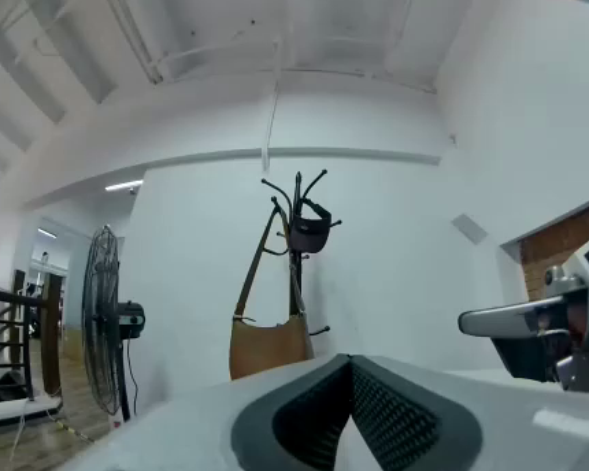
<question>Estimate how far from the lens the bag at pixel [266, 344] is.</question>
<answer>57.4 centimeters.</answer>
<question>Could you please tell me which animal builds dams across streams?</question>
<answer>The beaver</answer>
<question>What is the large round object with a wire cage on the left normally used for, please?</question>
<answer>Moving air to cool people</answer>
<question>How far does the spot at pixel [525, 140] sit from the bag at pixel [266, 344]?</question>
<answer>161.0 centimeters.</answer>
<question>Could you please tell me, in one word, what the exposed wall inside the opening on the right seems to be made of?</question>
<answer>Brick</answer>
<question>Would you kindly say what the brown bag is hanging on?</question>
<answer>A black coat stand</answer>
